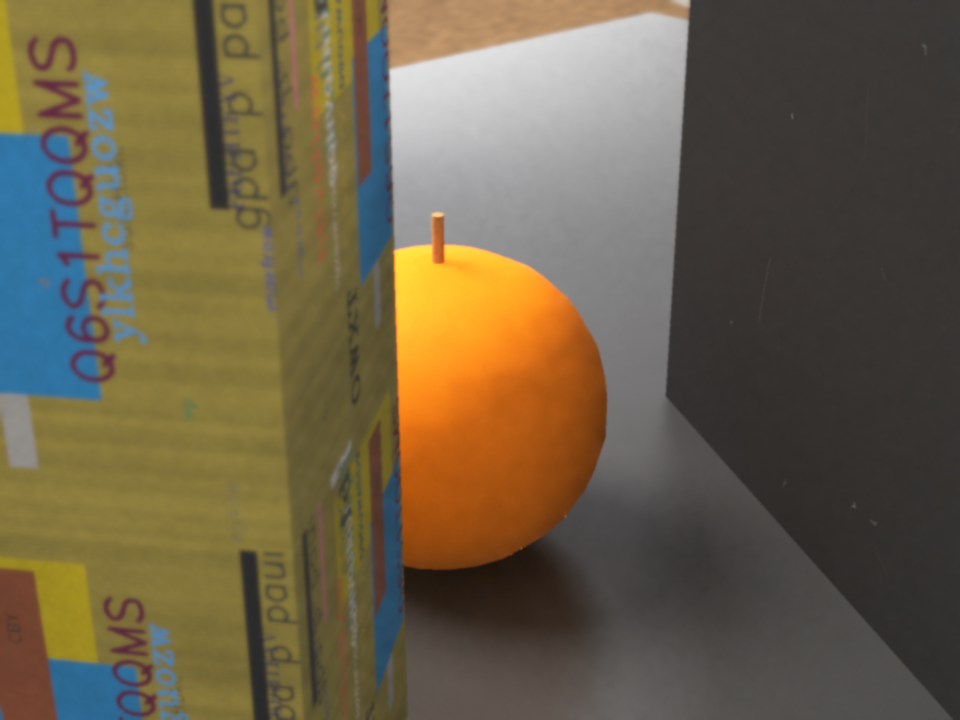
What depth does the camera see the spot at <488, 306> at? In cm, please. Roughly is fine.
Roughly 28 centimetres from the viewpoint.
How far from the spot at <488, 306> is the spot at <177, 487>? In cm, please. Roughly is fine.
It's about 13 centimetres.
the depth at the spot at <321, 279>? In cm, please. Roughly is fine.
Roughly 17 centimetres.
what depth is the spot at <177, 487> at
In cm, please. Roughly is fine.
About 16 centimetres.
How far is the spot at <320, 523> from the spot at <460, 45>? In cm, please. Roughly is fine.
Straight line: 437 centimetres.
